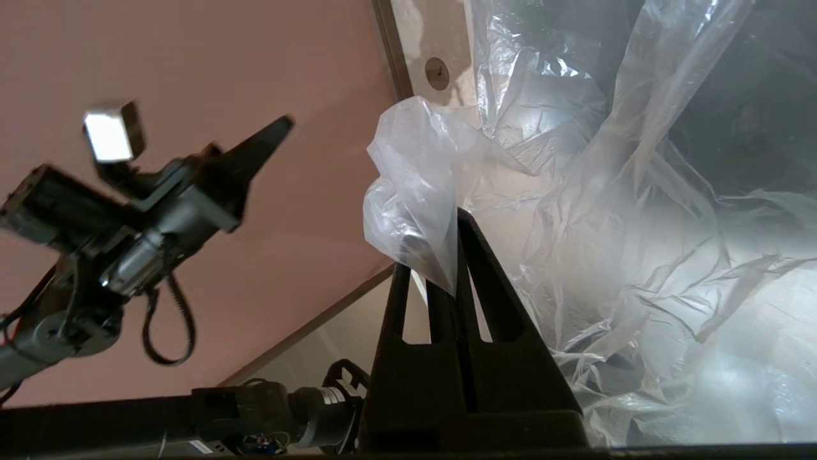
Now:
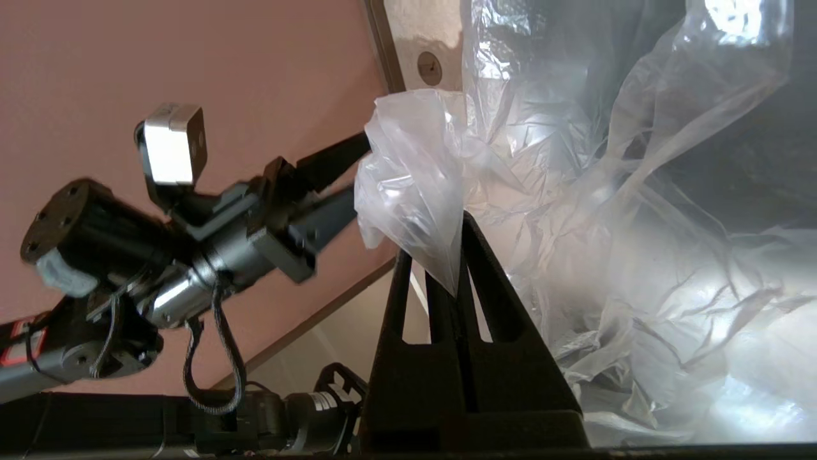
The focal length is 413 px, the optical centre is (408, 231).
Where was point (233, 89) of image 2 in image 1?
[248, 91]
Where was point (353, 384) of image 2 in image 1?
[361, 379]
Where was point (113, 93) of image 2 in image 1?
[134, 93]
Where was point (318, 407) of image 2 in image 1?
[326, 401]
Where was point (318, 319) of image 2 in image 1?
[326, 318]
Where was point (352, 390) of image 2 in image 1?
[360, 385]
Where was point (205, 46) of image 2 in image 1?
[222, 49]
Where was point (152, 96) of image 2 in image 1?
[170, 96]
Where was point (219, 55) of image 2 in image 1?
[235, 58]
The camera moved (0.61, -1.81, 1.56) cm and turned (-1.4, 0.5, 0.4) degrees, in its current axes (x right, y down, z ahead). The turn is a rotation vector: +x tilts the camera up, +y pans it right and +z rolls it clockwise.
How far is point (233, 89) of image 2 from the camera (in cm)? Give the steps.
Match in image 1: (248, 91)
Lens distortion: small
With the camera's turn undone = (248, 91) rotated by (1.4, -0.5, -0.4) degrees = (241, 80)
Disparity in y = 80 − 89 = -9 px, too small to triangulate
Estimated depth ≈ 61.8 cm
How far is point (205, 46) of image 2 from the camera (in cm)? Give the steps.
Match in image 1: (222, 49)
Lens distortion: small
With the camera's turn undone = (222, 49) rotated by (1.4, -0.5, -0.4) degrees = (214, 37)
Disparity in x = 214 − 205 = 9 px, too small to triangulate
Estimated depth ≈ 57.9 cm
